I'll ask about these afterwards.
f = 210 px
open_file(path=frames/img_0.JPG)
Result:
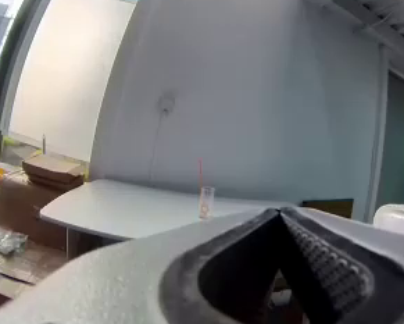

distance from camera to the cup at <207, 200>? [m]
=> 0.95 m
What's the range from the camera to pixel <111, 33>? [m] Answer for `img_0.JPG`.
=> 1.44 m
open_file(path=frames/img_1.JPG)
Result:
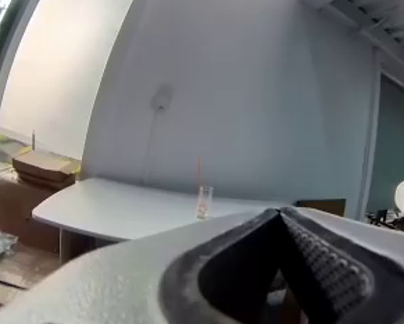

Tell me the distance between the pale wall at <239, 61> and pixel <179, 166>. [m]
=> 0.77 m
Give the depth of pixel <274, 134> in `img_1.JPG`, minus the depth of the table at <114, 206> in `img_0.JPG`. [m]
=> 0.49 m
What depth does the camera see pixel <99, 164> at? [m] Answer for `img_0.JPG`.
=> 1.28 m
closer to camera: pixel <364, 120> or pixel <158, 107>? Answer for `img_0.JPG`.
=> pixel <158, 107>
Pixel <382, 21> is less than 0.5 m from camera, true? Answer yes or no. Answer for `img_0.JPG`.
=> no
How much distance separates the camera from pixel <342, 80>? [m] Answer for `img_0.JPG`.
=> 1.38 m
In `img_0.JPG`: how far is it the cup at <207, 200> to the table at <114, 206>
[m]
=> 0.38 m
